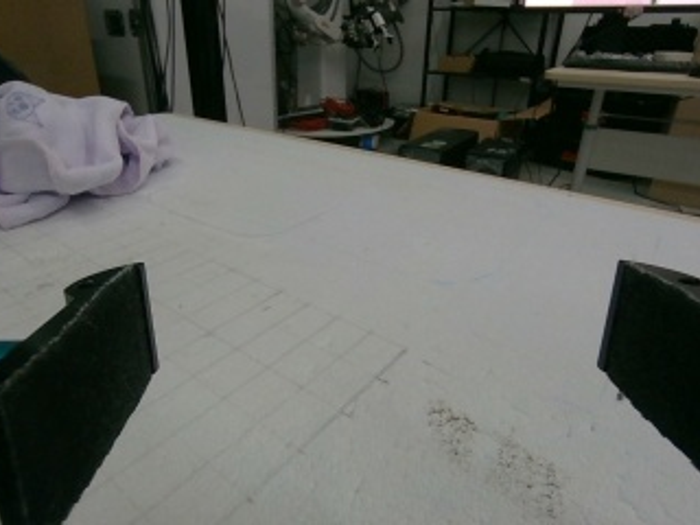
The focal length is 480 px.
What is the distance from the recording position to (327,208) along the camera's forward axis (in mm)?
366

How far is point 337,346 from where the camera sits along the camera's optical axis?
0.706ft

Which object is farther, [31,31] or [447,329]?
[31,31]

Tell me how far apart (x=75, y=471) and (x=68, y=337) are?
1.8 cm

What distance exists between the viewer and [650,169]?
1.687 metres

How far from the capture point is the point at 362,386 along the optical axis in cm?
19.3

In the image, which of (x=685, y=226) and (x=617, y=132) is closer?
(x=685, y=226)

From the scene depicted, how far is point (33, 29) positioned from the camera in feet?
4.056

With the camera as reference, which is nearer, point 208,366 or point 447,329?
point 208,366

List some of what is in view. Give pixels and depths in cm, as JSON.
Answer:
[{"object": "towel", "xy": [36, 154], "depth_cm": 32.7}]

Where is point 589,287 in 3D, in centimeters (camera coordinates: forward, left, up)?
(26.8, -13.1, -1.4)

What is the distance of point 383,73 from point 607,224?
325.4 centimetres

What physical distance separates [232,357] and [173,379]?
26 millimetres

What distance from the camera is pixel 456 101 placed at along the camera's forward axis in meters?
3.167

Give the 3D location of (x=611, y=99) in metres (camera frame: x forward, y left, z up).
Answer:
(1.713, -0.918, 0.574)

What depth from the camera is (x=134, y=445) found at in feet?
0.526

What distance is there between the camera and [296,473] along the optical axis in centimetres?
15.4

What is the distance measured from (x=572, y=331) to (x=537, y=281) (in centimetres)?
4.8
